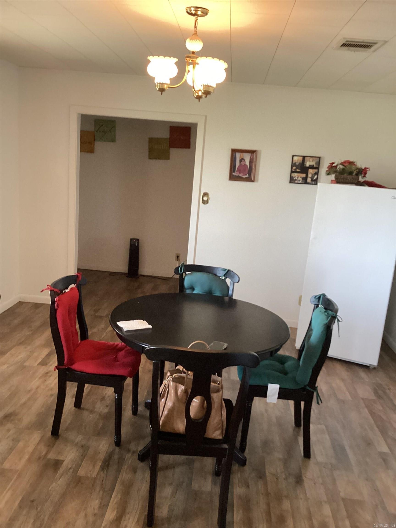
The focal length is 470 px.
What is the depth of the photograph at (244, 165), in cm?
475.3
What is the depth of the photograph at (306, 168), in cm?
471.9
